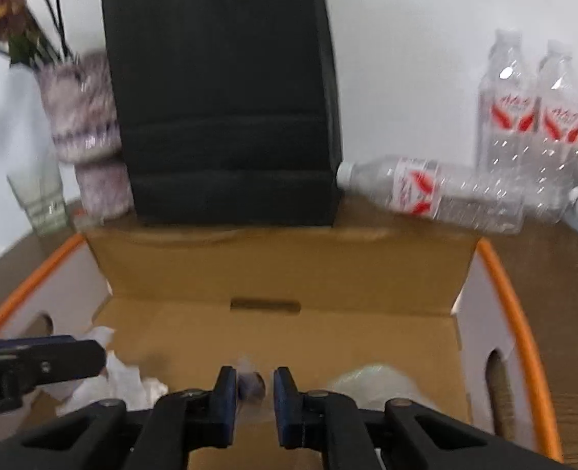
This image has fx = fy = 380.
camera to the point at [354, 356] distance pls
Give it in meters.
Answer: Looking through the camera, the point at [354, 356] is about 0.262 m away.
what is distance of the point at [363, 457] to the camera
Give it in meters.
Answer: The camera sees the point at [363, 457] at a depth of 0.062 m.
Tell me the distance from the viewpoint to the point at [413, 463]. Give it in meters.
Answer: Looking through the camera, the point at [413, 463] is about 0.063 m away.
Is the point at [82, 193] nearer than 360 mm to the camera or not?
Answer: no
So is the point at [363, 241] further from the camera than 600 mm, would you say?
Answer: no
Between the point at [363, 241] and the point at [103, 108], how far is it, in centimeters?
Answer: The real-world distance between the point at [103, 108] and the point at [363, 241] is approximately 38.7 cm.
